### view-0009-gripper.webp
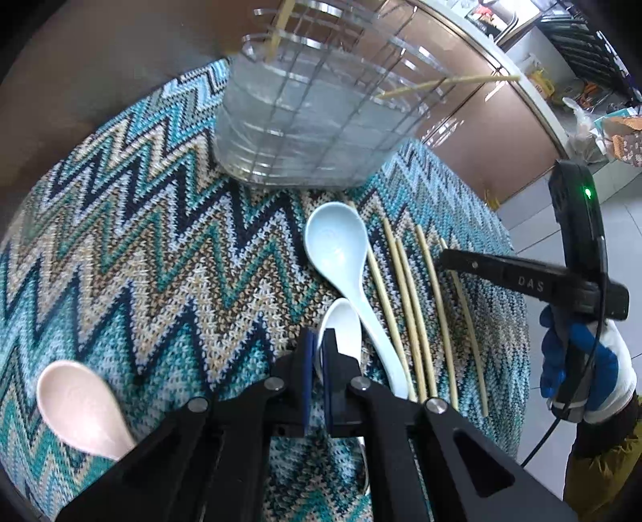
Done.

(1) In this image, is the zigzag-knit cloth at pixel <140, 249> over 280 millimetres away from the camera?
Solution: nope
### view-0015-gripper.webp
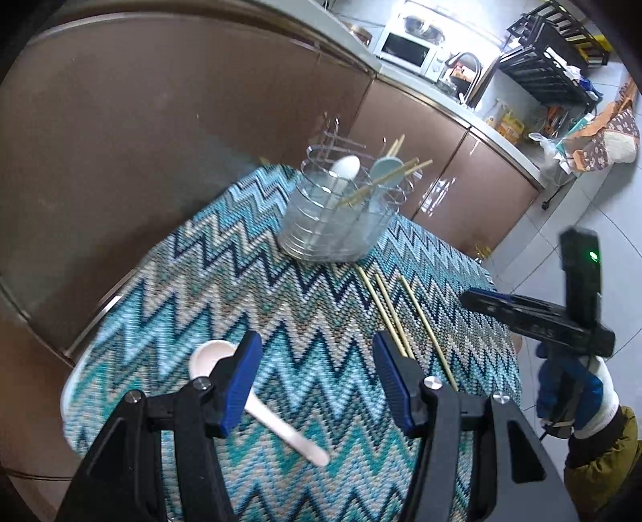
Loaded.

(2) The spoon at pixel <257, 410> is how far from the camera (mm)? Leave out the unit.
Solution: 179
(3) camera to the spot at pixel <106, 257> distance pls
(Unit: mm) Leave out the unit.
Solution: 197
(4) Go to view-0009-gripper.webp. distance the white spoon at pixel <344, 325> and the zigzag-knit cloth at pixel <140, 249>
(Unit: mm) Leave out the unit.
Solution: 129
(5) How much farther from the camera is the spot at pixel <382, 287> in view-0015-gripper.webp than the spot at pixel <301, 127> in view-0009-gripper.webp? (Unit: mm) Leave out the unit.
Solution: 213
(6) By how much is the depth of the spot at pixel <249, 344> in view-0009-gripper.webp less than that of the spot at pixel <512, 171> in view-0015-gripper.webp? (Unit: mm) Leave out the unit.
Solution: 628
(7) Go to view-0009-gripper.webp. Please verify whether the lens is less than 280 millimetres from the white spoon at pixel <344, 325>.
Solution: yep
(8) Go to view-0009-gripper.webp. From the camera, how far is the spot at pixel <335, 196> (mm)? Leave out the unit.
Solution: 201
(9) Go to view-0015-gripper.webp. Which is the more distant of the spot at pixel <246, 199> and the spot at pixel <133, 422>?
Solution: spot at pixel <246, 199>
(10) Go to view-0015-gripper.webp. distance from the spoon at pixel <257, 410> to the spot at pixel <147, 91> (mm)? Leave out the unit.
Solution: 300
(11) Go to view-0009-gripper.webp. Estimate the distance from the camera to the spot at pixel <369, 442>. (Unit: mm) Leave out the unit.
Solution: 55
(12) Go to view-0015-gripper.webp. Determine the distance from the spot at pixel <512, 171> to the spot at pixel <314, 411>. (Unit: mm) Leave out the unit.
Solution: 1162
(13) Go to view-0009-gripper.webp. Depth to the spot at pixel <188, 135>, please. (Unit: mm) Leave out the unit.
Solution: 160
